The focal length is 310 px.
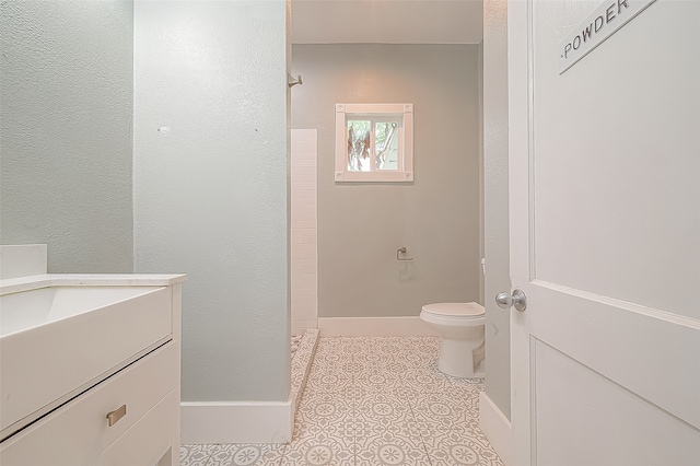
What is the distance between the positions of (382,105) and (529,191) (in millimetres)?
2402

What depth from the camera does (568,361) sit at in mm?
668

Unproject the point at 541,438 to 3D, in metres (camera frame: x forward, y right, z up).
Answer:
(0.76, 0.47, -0.50)

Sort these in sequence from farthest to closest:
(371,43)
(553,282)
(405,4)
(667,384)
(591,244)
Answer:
(371,43) > (405,4) > (553,282) > (591,244) > (667,384)

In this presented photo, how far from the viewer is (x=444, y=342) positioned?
2154mm

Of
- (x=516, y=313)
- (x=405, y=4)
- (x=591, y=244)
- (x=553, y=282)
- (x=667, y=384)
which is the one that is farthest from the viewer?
(x=405, y=4)

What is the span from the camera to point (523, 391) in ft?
2.69

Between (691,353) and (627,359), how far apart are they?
0.11 metres

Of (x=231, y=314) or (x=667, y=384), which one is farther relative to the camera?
(x=231, y=314)

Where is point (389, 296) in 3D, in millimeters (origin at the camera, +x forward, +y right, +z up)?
(2945, 382, -612)

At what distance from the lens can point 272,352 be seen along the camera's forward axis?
143cm

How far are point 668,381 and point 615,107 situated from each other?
45 centimetres

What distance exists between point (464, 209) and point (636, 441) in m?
2.56

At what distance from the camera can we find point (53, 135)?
3.34 ft

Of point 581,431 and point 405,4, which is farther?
point 405,4

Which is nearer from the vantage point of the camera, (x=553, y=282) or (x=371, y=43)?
(x=553, y=282)

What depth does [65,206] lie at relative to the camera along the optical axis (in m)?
1.07

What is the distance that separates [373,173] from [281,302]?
183cm

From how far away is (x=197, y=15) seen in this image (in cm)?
142

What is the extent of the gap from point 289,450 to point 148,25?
2.02 meters

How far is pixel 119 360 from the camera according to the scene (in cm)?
69

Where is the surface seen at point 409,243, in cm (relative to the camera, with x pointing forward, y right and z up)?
(294, 57, -10)

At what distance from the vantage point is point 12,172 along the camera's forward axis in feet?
2.95
